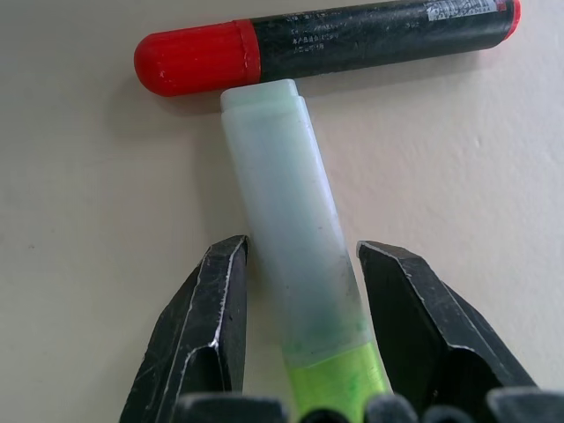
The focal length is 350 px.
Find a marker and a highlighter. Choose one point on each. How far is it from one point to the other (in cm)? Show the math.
Marker: at (326, 44), depth ≈ 10.0 cm
Highlighter: at (300, 256), depth ≈ 9.1 cm
Difference across the image ≈ 6.1 cm
Depth difference = 10.0 − 9.1 = 0.9 cm
Distance = √(difference across the image² + depth difference²) = √(6.1² + 0.9²) = 6.2 cm
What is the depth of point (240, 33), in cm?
9.7
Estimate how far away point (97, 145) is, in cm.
10.0
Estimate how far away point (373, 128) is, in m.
0.114
